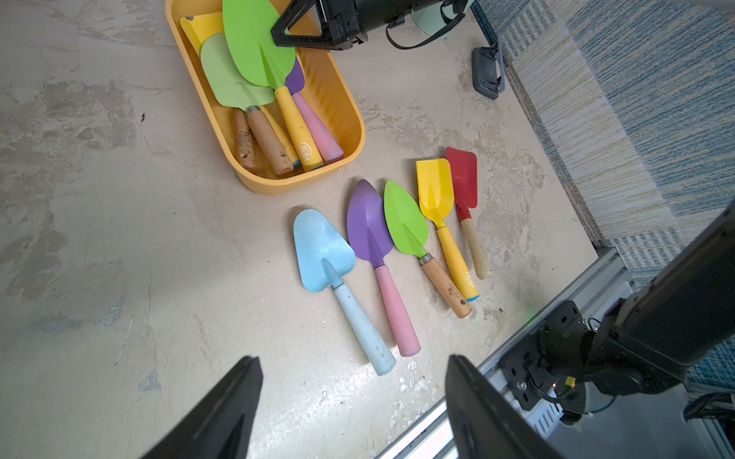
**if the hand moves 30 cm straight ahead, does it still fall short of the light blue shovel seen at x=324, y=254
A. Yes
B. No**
B

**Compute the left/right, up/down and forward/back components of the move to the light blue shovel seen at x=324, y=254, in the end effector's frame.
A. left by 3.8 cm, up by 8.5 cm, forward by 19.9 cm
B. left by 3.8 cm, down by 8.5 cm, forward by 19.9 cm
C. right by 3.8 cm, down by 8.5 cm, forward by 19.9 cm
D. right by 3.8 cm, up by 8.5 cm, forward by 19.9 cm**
B

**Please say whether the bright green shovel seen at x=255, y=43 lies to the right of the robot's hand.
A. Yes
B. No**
B

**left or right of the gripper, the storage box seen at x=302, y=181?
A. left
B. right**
A

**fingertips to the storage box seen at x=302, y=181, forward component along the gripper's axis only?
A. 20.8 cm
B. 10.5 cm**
A

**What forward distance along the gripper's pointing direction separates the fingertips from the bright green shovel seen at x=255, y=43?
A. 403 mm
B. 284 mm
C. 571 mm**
B

